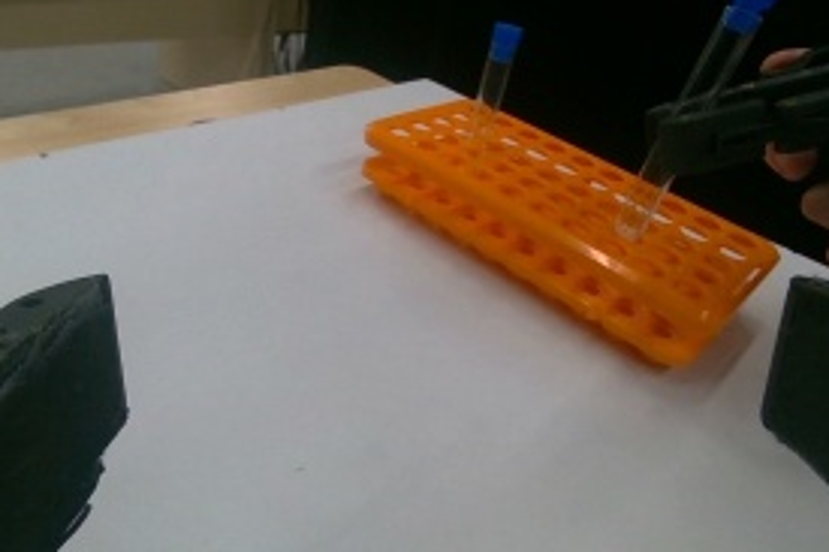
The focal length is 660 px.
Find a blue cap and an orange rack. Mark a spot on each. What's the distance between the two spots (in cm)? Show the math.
Blue cap: at (504, 43), depth ≈ 38.7 cm
Orange rack: at (523, 197), depth ≈ 38.2 cm
Gap across the image ≈ 9.2 cm
Depth gap = 38.7 − 38.2 = 0.5 cm
Distance = √(gap across the image² + depth gap²) = √(9.2² + 0.5²) = 9.2 cm
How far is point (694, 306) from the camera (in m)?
0.323
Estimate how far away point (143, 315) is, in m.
0.315
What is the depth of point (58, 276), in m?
0.327
